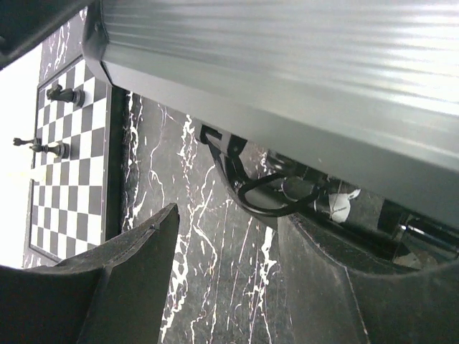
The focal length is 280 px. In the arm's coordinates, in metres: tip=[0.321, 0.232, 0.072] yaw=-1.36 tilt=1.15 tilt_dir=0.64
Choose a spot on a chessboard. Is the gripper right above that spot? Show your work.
Chessboard: at (75, 203)
Where the gripper would land: (264, 211)
Offset right in the picture ≈ -0.313 m
Offset up in the picture ≈ 0.007 m
Picture right, in the arm's axes = (cos(yaw), sin(yaw)) = (cos(-1.36), sin(-1.36)) = (0.209, -0.978)
Picture up, in the arm's axes = (-sin(yaw), cos(yaw)) = (0.978, 0.209)
Move = offset right · picture right + offset up · picture up = -0.313 · (0.209, -0.978) + 0.007 · (0.978, 0.209) = (-0.059, 0.308) m
Goal = tip + move = (0.321, 0.232) + (-0.059, 0.308) = (0.262, 0.540) m
Distance to move = √((-0.059)² + 0.308²) = 0.314 m
Lined up (within 0.02 m)? 0.314 ≥ 0.02, so no
